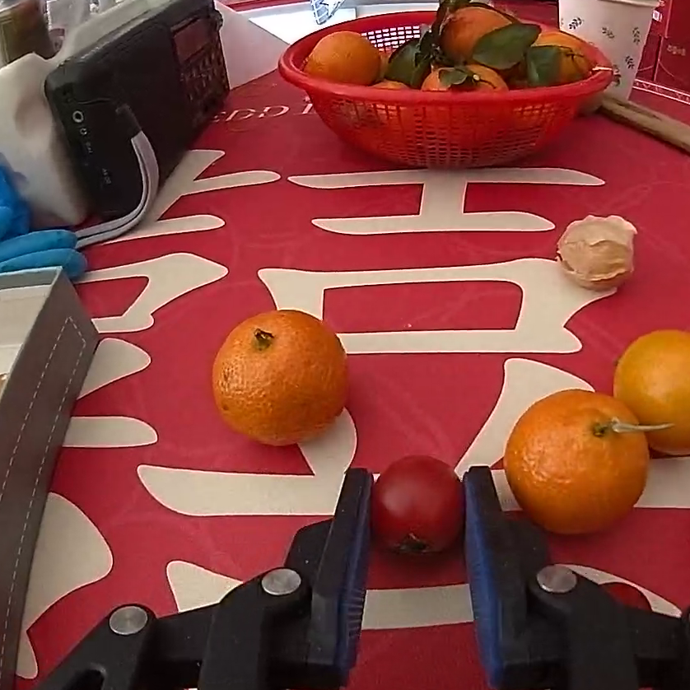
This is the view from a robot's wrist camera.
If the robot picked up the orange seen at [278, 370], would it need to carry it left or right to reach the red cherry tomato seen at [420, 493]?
right

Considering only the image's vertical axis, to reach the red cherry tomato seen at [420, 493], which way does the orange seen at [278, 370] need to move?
down

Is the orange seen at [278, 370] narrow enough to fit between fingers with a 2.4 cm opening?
no

